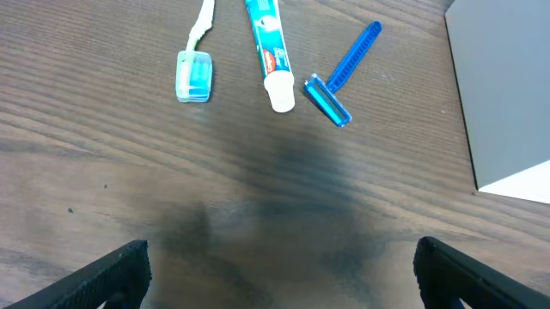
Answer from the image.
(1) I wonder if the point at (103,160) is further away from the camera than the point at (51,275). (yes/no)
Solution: Yes.
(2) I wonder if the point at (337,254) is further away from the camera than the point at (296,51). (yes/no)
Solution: No.
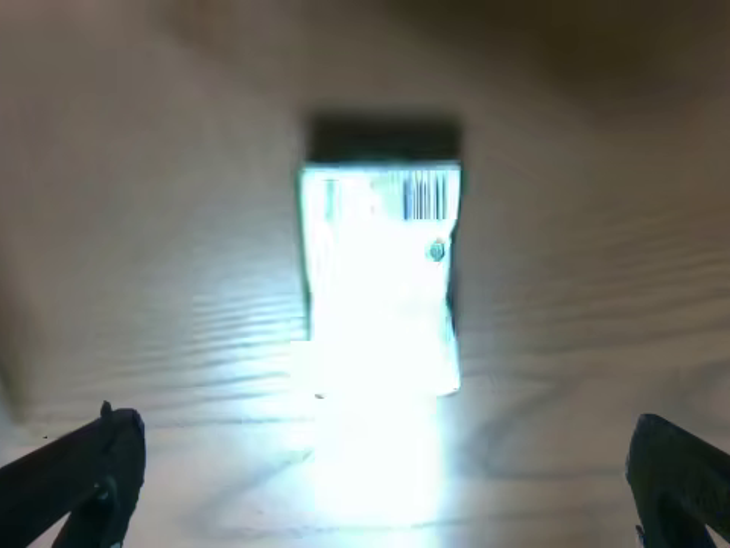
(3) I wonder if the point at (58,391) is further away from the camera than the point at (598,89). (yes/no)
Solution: Yes.
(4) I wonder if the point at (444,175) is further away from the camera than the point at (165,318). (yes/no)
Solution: No.
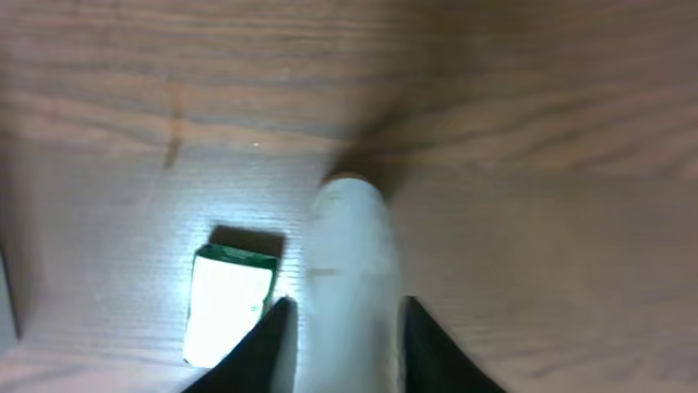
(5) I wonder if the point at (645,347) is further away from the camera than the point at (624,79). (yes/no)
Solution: Yes.
